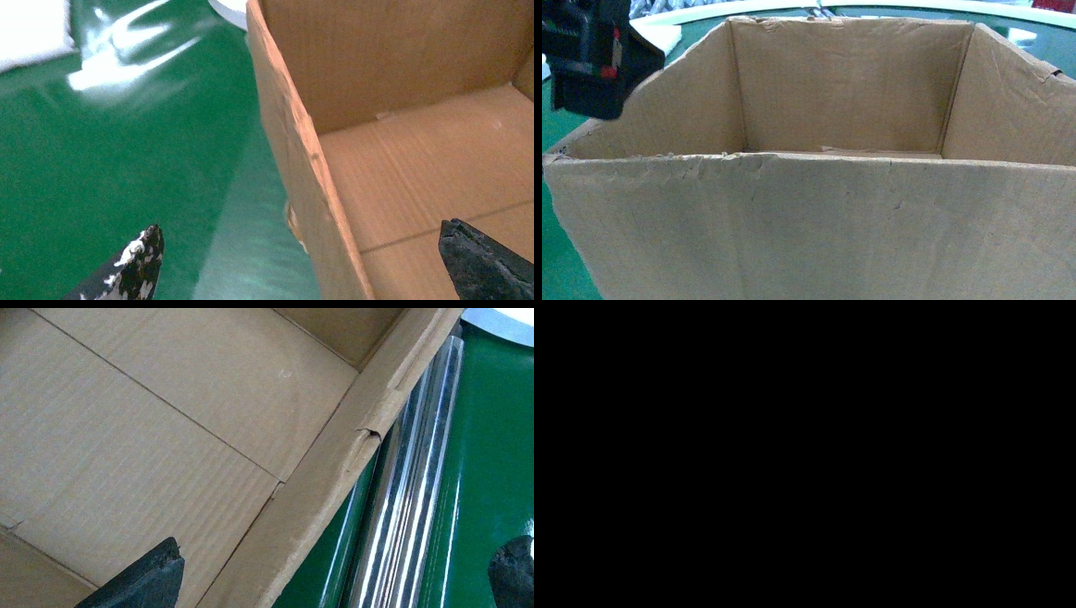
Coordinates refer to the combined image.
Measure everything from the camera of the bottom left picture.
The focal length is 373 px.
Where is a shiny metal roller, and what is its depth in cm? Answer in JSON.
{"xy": [407, 517], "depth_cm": 37.1}
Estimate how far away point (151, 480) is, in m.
0.300
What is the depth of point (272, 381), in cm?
35.4
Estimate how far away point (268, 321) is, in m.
0.370
